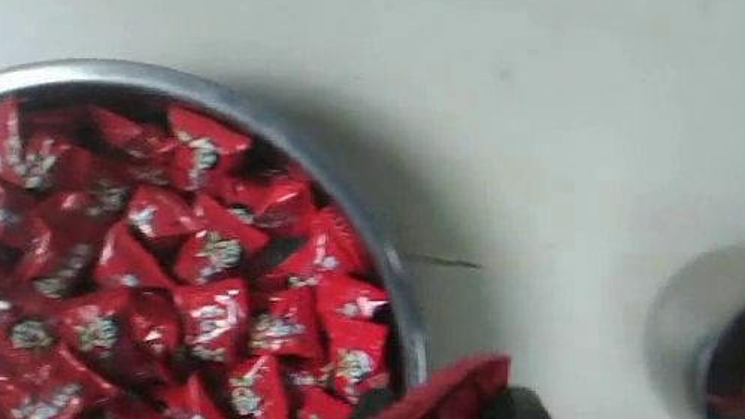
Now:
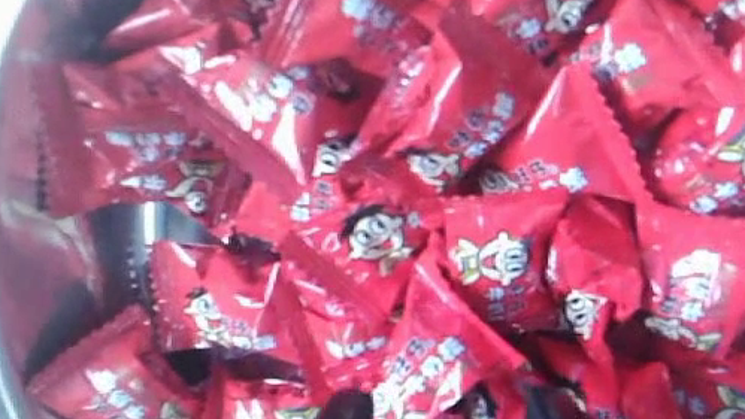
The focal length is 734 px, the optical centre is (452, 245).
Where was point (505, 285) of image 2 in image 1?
[109, 348]
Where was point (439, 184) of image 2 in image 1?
[58, 296]
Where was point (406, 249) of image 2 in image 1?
[48, 339]
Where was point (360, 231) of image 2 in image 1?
[17, 332]
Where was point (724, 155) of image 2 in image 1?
[199, 254]
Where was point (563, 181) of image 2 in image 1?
[124, 282]
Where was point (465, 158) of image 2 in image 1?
[65, 279]
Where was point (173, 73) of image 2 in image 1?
out of view
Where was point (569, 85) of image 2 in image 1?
[117, 234]
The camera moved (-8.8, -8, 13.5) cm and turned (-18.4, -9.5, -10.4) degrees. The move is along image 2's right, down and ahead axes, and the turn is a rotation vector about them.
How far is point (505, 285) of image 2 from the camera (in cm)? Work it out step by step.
Match in image 1: (109, 348)
Lens distortion: small
Without the rotation = (109, 348) rotated by (18.4, 9.5, 10.4) degrees = (252, 61)
Disparity in x = 252 − 505 = -253 px
Pixels from centre = 252 − 452 = -200 px
Depth = (focal length × move right − pixels from centre × move ahead) / disparity = (734 × (-8.8) − (-200) × 13.5) / (-253) = (-6459.2 − (-2700)) / (-253) = -3759.2 / (-253) = 14.9 cm
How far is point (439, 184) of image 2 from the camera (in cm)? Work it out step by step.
Match in image 1: (58, 296)
Lens distortion: small
Without the rotation = (58, 296) rotated by (18.4, 9.5, 10.4) degrees = (209, 1)
Disparity in x = 209 − 439 = -230 px
Pixels from centre = 209 − 452 = -243 px
Depth = (focal length × move right − pixels from centre × move ahead) / disparity = (734 × (-8.8) − (-243) × 13.5) / (-230) = (-6459.2 − (-3280.5)) / (-230) = -3178.7 / (-230) = 13.8 cm
